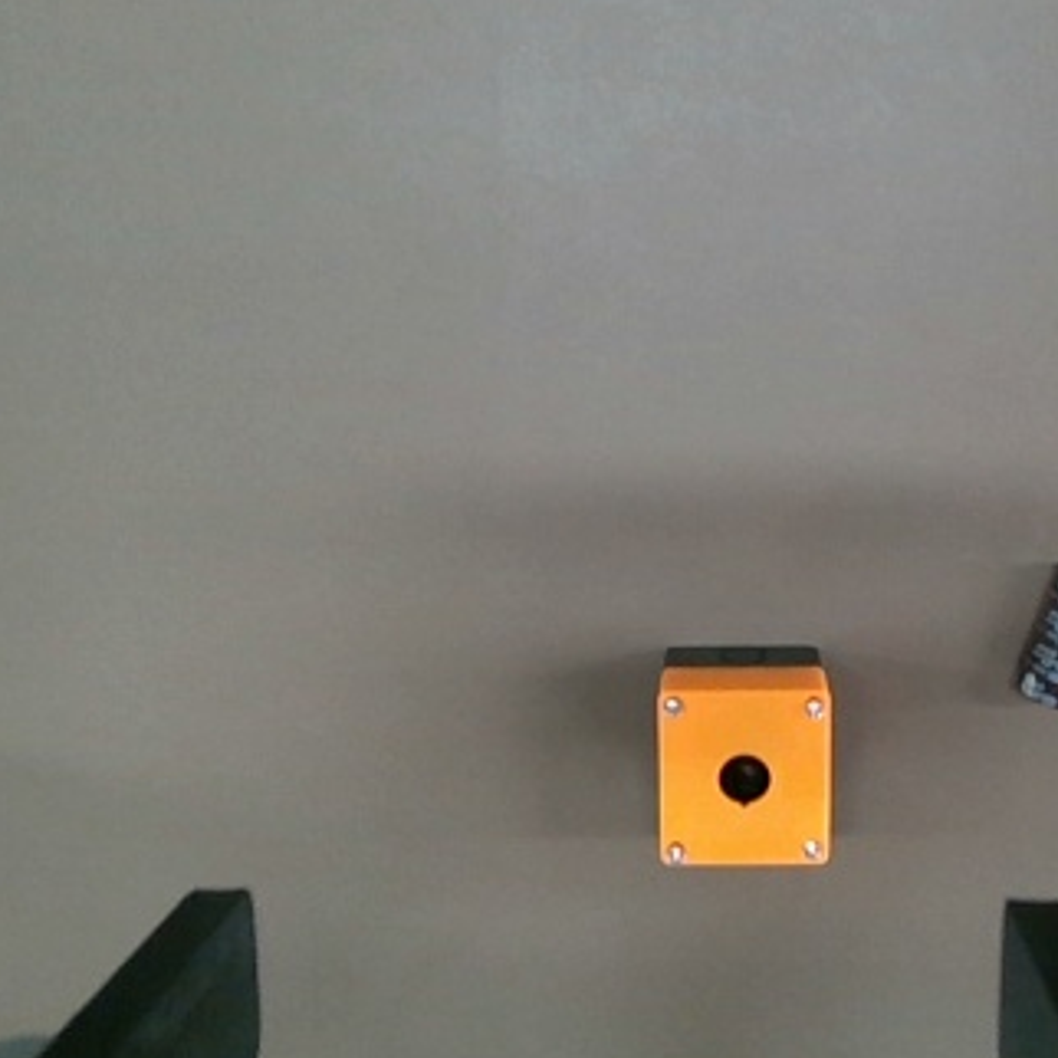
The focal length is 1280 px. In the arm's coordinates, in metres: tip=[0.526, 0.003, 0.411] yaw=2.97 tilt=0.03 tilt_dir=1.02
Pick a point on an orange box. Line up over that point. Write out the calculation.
Orange box: at (740, 711)
Going straight down, the gripper lands at: (700, 470)
Error right in the image ≈ 0.016 m
Error up in the image ≈ -0.094 m
Image right, in the arm's axes = (cos(yaw), sin(yaw)) = (cos(2.97), sin(2.97)) = (-0.985, 0.171)
Image up, in the arm's axes = (-sin(yaw), cos(yaw)) = (-0.171, -0.985)
Move = error right × image right + error up × image up = 0.016 × (-0.985, 0.171) + (-0.094) × (-0.171, -0.985) = (0.000, 0.095) m
New position = tip + move = (0.526, 0.003) + (0.000, 0.095) = (0.526, 0.098) m
Distance to move = √(0.000² + 0.095²) = 0.095 m
Already lined up (within 0.02 m)? 0.095 ≥ 0.02, so no
